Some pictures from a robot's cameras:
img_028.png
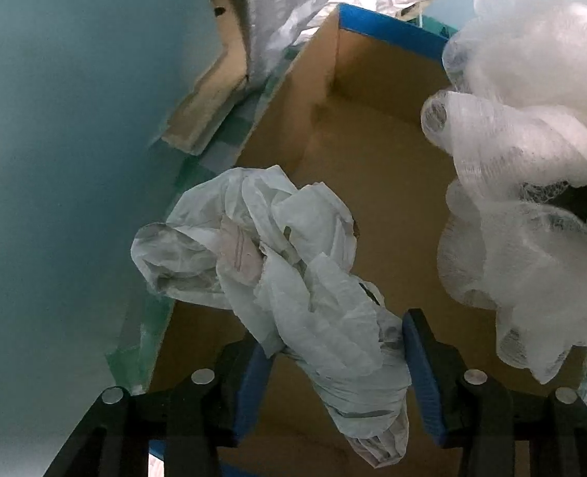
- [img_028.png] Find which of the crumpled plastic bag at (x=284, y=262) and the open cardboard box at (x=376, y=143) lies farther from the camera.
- the open cardboard box
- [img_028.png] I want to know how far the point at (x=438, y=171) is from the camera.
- about 25.8 centimeters
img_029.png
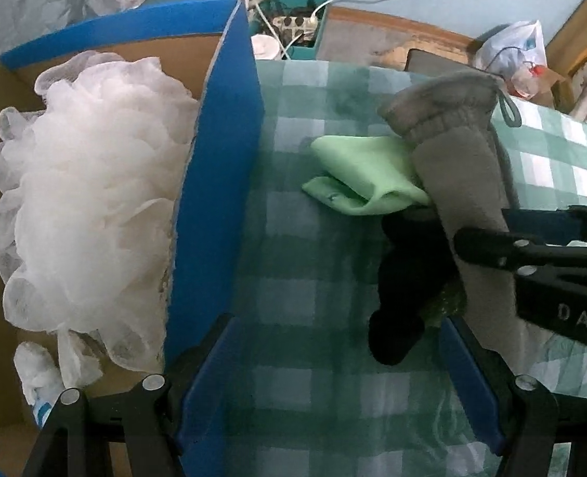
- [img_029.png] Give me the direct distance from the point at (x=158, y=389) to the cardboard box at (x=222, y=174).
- about 9.7 centimeters
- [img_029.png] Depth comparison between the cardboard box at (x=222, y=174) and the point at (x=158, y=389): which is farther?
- the cardboard box at (x=222, y=174)
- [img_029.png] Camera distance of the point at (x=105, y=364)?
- about 16.9 centimeters
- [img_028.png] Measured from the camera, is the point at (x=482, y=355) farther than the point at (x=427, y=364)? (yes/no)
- yes
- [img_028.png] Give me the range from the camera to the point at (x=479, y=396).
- about 6.1 centimeters
